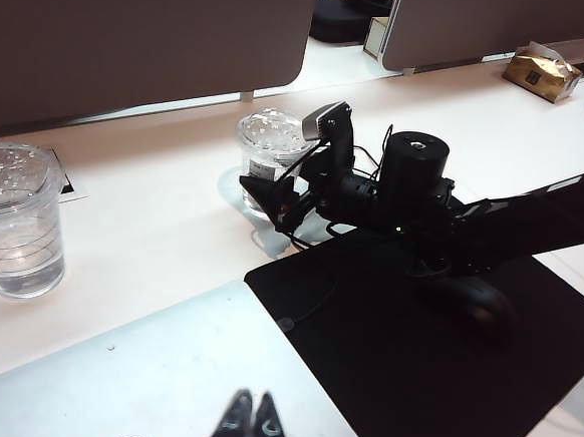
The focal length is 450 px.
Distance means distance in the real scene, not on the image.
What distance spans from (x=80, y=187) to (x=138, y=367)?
0.901 ft

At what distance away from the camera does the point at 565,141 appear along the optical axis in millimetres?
890

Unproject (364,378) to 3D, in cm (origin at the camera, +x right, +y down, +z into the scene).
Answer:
(6.9, 15.2, 42.8)

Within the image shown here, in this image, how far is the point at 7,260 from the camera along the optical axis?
0.40 meters

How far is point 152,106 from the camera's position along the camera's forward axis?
73.0 cm

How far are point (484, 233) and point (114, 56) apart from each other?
50.4 centimetres

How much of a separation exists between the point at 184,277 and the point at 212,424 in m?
0.17

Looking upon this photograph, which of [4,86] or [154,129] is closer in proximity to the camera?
[4,86]

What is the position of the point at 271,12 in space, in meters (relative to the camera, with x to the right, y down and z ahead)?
(-0.031, -0.308, 0.690)

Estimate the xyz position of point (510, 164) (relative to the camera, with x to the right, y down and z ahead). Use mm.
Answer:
(376, -93, 785)

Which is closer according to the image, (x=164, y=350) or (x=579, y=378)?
(x=164, y=350)

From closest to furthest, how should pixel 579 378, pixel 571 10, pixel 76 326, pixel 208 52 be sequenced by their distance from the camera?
pixel 76 326 < pixel 579 378 < pixel 208 52 < pixel 571 10

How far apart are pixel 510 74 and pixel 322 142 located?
799 mm

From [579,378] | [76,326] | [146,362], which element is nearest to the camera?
[146,362]

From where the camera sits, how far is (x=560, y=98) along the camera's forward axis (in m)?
1.03

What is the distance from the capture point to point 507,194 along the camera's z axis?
714 mm

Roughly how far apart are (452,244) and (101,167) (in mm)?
442

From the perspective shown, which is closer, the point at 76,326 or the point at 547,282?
the point at 76,326

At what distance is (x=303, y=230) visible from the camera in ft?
1.89

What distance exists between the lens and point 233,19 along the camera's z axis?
0.66 meters

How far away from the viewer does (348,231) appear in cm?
58.3

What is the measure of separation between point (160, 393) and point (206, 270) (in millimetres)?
154

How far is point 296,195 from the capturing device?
0.51 metres
